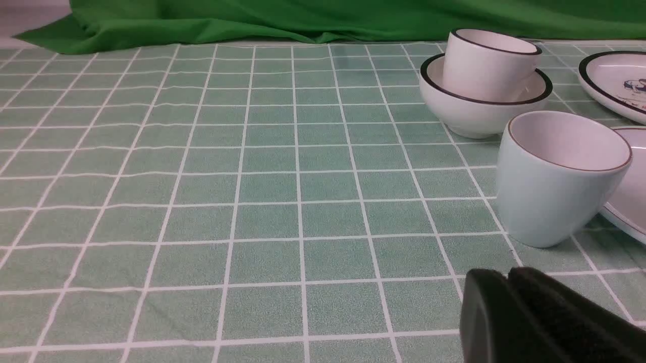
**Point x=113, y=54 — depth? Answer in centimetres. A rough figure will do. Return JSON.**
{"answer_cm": 55}

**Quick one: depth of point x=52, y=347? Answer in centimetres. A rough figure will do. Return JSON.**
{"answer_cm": 24}

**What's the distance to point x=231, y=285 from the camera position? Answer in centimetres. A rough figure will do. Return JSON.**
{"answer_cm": 28}

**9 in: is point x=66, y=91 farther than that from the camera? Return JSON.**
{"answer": true}

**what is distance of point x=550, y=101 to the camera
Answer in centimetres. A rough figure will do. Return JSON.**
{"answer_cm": 49}

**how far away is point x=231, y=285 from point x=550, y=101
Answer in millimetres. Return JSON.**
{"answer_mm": 395}

